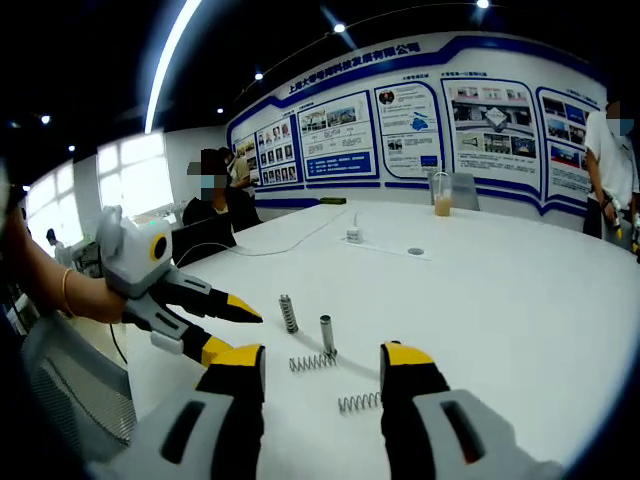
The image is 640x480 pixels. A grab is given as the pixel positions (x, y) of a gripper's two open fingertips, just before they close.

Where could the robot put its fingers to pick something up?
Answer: [[320, 348], [335, 329]]

